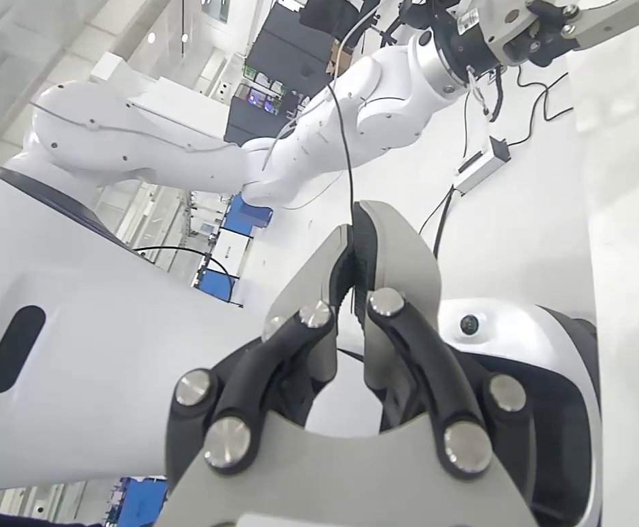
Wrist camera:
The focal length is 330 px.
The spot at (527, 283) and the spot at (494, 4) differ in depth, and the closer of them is the spot at (494, 4).
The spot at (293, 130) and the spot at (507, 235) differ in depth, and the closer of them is the spot at (293, 130).
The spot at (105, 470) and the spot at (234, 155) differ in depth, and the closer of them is the spot at (105, 470).
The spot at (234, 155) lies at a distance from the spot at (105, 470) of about 39.7 centimeters.
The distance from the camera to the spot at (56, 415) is 28.7 centimeters.
